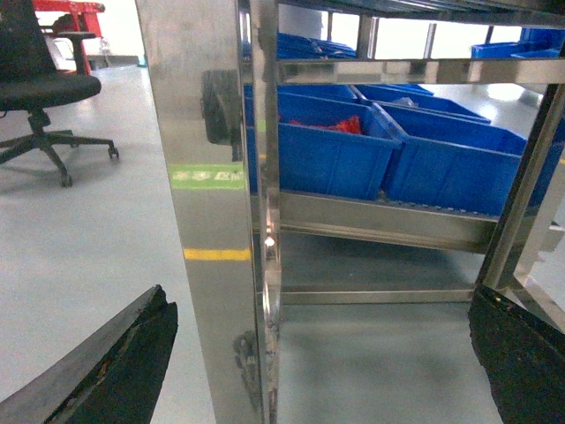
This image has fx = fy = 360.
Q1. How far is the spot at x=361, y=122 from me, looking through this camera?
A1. 1.098 m

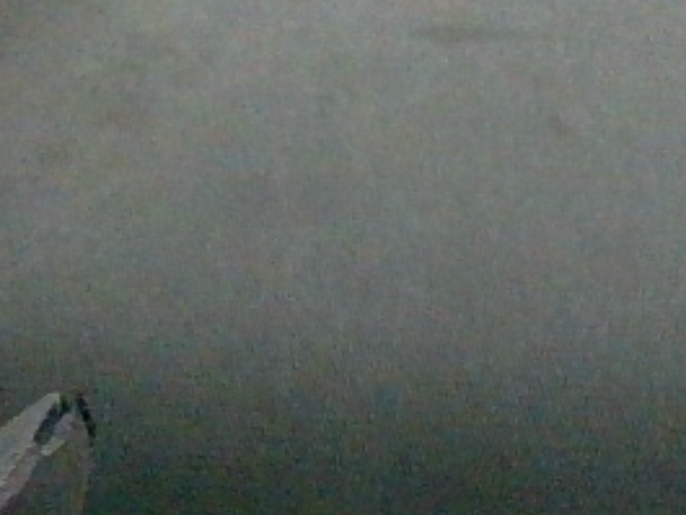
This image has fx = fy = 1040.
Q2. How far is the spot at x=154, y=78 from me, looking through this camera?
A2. 0.387 m

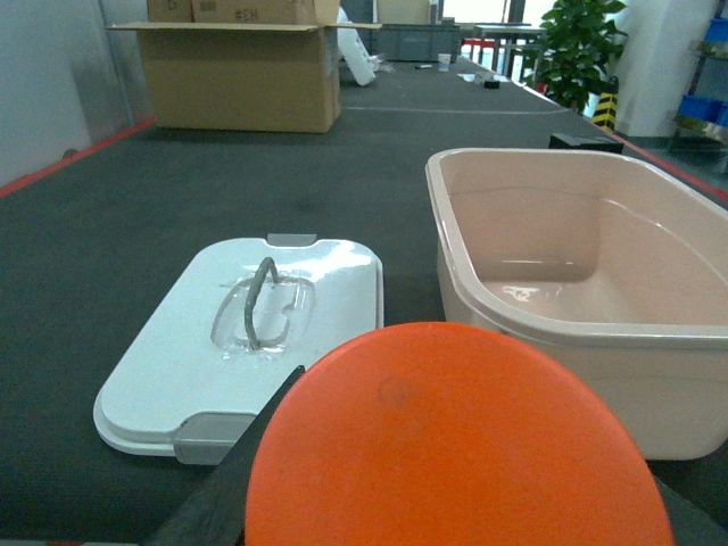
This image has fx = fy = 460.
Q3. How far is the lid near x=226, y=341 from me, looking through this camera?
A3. 0.435 m

